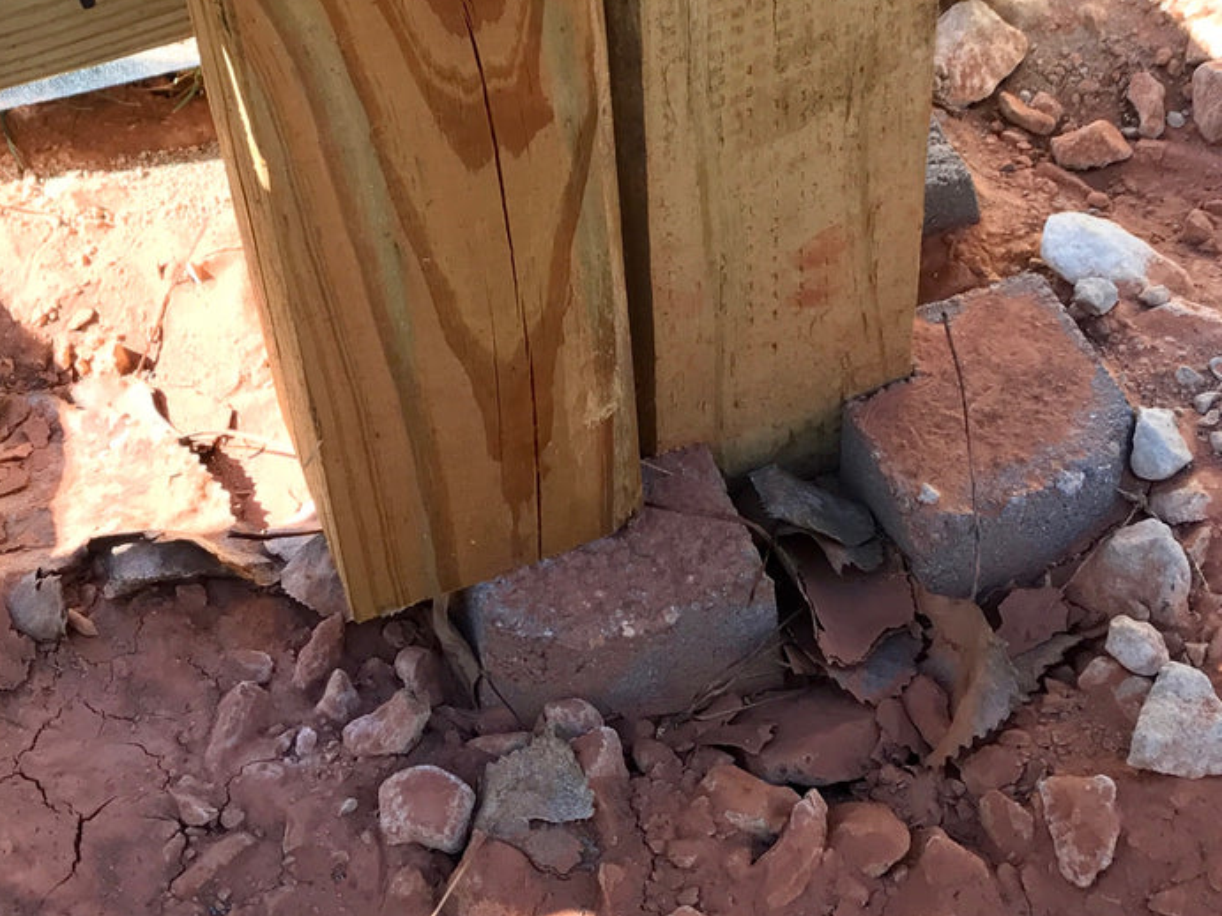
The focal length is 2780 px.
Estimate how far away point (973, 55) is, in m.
1.117
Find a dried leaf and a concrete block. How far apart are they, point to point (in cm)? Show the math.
Dried leaf: pixel (971, 672), depth ≈ 82.3 cm
Concrete block: pixel (989, 441), depth ≈ 85.2 cm
Difference across the image ≈ 6.6 cm
Depth difference = 85.2 − 82.3 = 2.9 cm
Distance = √(difference across the image² + depth difference²) = √(6.6² + 2.9²) = 7.2 cm
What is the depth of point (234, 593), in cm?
88.6
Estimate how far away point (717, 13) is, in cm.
73.5
